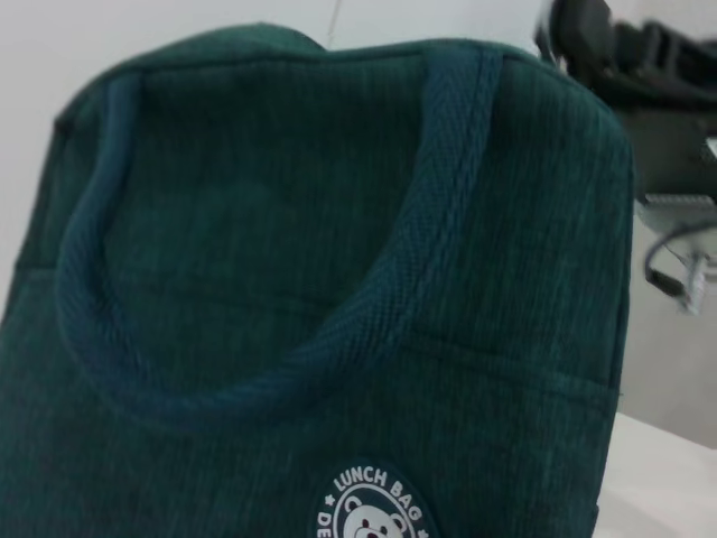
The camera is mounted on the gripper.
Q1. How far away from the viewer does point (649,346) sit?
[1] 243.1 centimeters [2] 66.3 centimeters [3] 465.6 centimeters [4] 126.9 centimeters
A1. 4

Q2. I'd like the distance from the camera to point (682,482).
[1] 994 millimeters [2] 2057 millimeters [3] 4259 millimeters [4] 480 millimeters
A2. 4

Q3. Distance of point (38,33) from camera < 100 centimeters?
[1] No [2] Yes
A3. 2

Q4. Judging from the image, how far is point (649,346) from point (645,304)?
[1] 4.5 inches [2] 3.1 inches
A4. 2

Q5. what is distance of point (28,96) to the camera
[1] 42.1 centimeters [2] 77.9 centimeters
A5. 1

